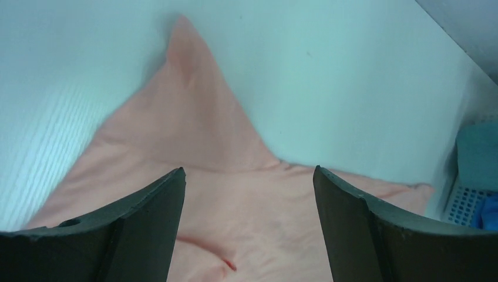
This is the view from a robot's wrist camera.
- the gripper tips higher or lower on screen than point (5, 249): Higher.
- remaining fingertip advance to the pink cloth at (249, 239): 3.7 centimetres.
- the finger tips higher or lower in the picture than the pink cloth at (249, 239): Higher.
